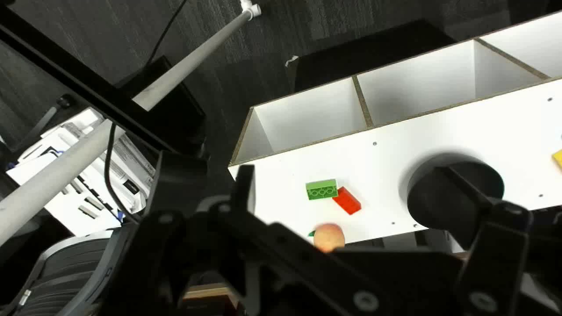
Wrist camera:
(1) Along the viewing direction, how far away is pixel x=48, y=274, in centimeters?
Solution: Looks like 102.2 centimeters.
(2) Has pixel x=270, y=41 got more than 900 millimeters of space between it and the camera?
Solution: yes
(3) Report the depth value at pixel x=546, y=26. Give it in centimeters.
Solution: Somewhere near 76.2 centimeters.
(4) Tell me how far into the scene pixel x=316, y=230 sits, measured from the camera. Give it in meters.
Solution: 0.773 meters.
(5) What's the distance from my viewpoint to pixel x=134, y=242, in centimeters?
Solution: Maybe 9.5 centimeters.
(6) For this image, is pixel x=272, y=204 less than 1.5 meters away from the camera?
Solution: yes
